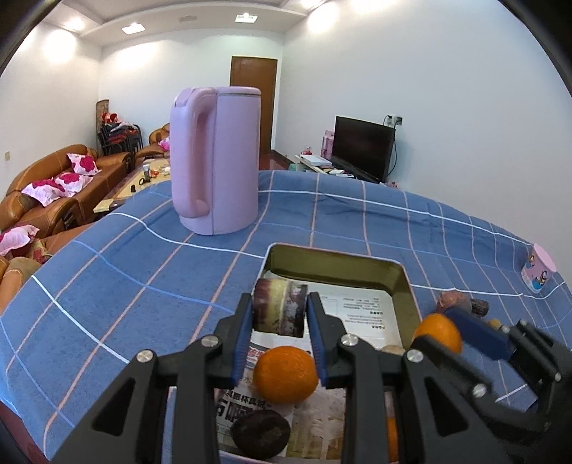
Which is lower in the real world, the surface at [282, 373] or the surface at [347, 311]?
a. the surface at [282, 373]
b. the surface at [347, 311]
b.
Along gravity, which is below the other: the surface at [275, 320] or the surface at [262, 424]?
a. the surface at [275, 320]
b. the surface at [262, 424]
b.
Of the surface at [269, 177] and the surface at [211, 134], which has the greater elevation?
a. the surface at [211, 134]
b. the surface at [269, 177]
a.
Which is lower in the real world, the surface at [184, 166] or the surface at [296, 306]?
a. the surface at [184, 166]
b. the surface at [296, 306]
b.
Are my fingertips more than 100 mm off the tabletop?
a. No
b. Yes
a.
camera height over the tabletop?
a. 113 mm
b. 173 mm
b.
